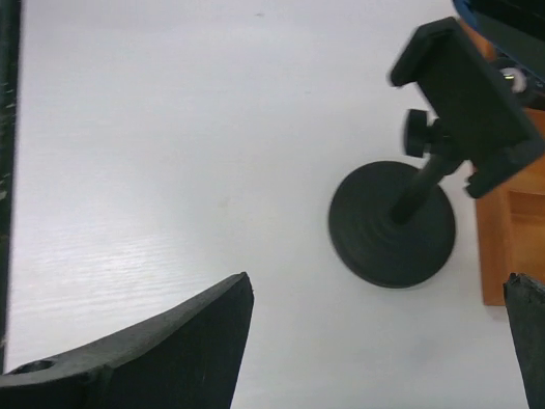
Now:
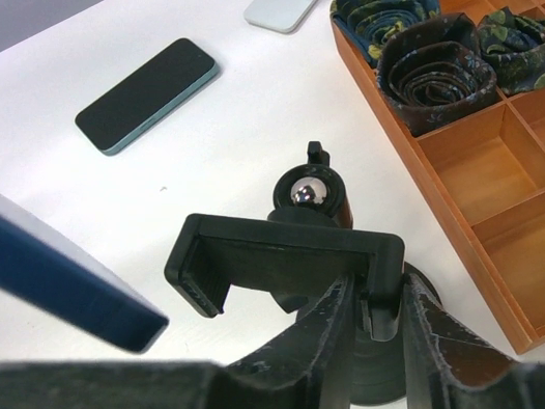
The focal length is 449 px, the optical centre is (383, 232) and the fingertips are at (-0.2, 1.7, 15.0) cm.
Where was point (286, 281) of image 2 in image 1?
[457, 109]
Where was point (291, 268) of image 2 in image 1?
[471, 104]
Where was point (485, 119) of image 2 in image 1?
out of view
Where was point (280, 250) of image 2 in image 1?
[489, 82]
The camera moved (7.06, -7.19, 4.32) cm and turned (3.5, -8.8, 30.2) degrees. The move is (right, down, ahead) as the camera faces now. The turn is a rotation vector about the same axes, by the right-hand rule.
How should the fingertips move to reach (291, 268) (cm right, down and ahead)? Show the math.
Same point in image 1: (471, 104)
Lens distortion: small
Corrected for the turn = (471, 104) rotated by (-3.5, 8.8, -30.2) degrees = (468, 84)
Parallax in y = 84 - 268 = -184 px
Pixels from centre = 84 - 232 = -148 px
Depth = (focal length * move down - pixels from centre * move ahead) / parallax = (449 * (-7.19) - (-148) * 4.32) / (-184) = (-3228.31 - (-639.36)) / (-184) = -2588.95 / (-184) = 14.1 cm
Right of the camera = (x - centre x) * depth / focal length = (291 - 383) * 14.1 / 449 = -2.9 cm
Down from the camera = (y - centre y) * depth / focal length = (268 - 232) * 14.1 / 449 = 1.1 cm
Offset = (right, down, depth) - fingertips = (-2.9, 1.1, 14.1) - (-0.2, 1.7, 15.0) = (-2.7, -0.6, -0.9) cm
If I closed now, would that point be between the fingertips? maybe
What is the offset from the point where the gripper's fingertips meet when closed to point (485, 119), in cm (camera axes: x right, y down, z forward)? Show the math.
Same point in image 1: out of view, so can't triangulate
Depth by eye: about 36.9 cm
Right of the camera = (x - centre x) * depth / focal length = (485 - 383) * 36.9 / 449 = 8.4 cm
Down from the camera = (y - centre y) * depth / focal length = (119 - 232) * 36.9 / 449 = -9.3 cm
Offset = (right, down, depth) - fingertips = (8.4, -9.3, 36.9) - (-0.2, 1.7, 15.0) = (8.6, -11.0, 21.9) cm
If I closed now, would that point be between the fingertips? no
